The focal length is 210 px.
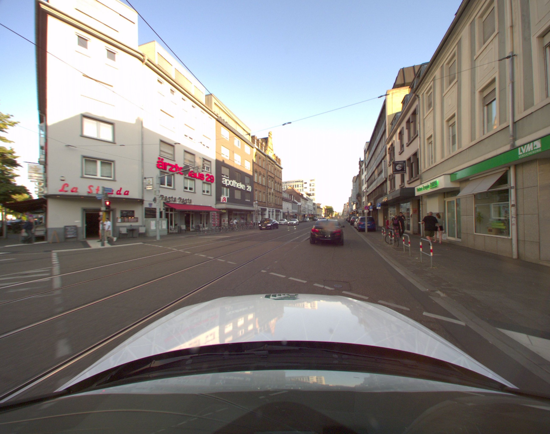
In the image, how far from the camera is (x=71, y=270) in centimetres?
629

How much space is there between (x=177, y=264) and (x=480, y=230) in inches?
510

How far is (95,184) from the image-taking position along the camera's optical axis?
634 inches

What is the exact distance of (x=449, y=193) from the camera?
12847 mm

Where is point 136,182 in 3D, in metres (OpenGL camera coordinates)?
(-12.53, 2.93, -18.15)

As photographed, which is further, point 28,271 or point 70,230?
point 70,230

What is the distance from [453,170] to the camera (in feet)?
36.7

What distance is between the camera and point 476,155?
30.7 ft

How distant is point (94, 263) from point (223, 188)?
24.8m

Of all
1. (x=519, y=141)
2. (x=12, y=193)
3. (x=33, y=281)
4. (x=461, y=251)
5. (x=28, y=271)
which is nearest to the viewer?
(x=33, y=281)

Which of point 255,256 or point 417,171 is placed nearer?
point 255,256

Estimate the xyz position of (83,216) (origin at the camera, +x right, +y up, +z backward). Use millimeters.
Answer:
(-15063, -53, -15888)

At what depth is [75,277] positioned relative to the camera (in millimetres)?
5504

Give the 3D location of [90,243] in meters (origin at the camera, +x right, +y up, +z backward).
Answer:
(-12.85, -1.89, -14.04)

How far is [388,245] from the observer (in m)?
11.7

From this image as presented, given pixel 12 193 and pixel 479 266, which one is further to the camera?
pixel 12 193

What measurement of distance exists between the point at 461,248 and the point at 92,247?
2022cm

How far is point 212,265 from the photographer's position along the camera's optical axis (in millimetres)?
6615

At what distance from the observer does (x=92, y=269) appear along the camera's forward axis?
6.48 metres

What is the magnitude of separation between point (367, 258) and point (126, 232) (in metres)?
18.7

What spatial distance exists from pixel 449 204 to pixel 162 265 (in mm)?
15895

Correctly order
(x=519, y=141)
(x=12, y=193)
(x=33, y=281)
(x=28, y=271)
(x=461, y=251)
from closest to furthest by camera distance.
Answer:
(x=33, y=281)
(x=28, y=271)
(x=519, y=141)
(x=461, y=251)
(x=12, y=193)

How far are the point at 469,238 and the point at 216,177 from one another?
2755cm
